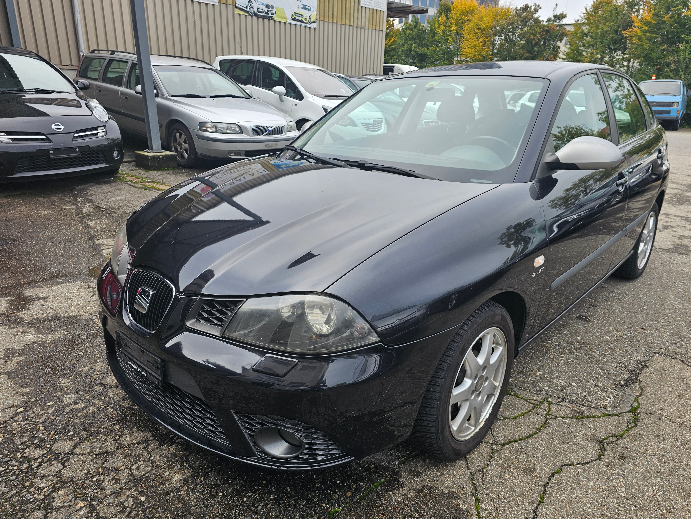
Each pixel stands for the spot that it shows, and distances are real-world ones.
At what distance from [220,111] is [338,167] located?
542cm

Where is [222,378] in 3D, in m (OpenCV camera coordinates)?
(-0.38, 0.36, 1.53)

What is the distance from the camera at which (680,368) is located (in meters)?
2.73

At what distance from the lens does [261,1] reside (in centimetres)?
1375

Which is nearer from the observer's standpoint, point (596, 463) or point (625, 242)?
point (596, 463)

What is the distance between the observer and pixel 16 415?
2.16 meters

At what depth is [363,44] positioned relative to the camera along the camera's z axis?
684 inches

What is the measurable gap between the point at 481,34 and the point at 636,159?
40.2 metres

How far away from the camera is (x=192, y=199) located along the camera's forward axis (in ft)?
7.34

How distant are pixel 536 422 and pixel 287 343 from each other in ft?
4.48

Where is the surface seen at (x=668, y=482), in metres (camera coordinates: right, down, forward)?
(1.24, 0.85, 1.90)

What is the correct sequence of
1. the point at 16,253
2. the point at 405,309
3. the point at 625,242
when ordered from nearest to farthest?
the point at 405,309 < the point at 625,242 < the point at 16,253

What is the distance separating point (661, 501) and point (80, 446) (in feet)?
7.29

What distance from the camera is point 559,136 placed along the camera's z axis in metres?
2.46

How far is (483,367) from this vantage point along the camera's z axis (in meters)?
1.97

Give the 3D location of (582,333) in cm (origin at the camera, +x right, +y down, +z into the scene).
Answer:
(147, 46, 307)

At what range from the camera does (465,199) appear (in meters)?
2.01

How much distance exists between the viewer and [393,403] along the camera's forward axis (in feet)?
5.25

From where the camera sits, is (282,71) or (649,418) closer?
(649,418)

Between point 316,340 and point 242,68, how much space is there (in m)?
9.79

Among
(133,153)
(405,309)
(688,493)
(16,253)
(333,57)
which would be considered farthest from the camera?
(333,57)

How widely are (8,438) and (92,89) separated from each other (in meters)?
8.53

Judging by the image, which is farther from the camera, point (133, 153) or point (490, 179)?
point (133, 153)
